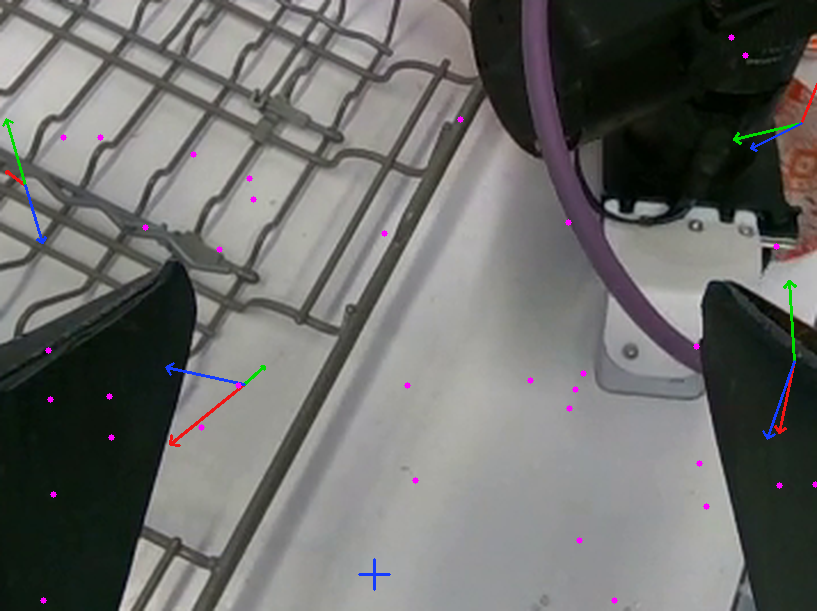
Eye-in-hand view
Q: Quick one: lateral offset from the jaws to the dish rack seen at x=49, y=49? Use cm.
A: Left by 21.3 cm
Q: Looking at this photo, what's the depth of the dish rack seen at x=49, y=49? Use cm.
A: 44.6 cm
